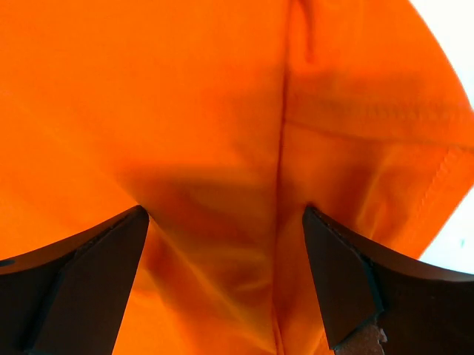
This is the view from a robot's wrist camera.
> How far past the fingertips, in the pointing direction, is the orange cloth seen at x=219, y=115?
0.025 m
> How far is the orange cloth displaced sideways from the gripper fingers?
Left: 0.002 m
